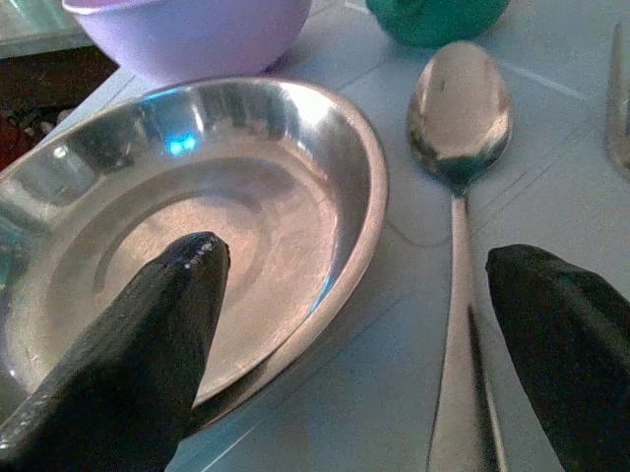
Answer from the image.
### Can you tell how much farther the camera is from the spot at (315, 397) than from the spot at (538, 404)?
0.032 meters.

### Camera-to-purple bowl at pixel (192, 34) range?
0.187 meters.

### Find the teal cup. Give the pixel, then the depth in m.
(437, 19), 0.200 meters

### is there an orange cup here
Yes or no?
No.

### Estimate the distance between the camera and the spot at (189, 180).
0.182 meters.

